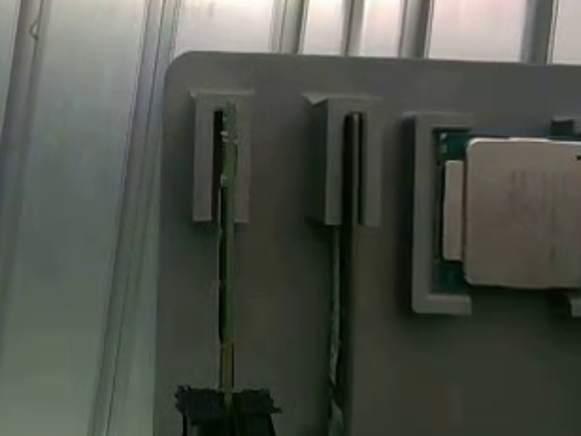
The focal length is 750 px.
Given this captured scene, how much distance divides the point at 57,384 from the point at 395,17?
155 millimetres

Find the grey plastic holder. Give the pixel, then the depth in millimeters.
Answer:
(531,429), 246 millimeters

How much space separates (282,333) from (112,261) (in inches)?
2.20

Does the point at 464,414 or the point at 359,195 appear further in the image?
the point at 464,414

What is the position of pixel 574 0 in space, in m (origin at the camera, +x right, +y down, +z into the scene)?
(0.091, -0.070, 0.245)

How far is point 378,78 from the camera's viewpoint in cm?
23.1

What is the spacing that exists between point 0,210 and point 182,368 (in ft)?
0.240

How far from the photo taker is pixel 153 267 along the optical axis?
0.751 feet

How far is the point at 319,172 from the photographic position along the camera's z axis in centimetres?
21.9

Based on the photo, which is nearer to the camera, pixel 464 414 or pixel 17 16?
pixel 17 16

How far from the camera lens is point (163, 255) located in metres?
0.225

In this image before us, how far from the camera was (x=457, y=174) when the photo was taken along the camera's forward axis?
224mm

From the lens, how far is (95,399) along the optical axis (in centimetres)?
22.9

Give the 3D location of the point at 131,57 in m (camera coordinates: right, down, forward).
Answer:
(-0.049, -0.049, 0.223)

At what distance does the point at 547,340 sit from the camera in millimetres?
245

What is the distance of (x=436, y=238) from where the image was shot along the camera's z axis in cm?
22.8

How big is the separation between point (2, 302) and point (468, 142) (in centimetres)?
14.7
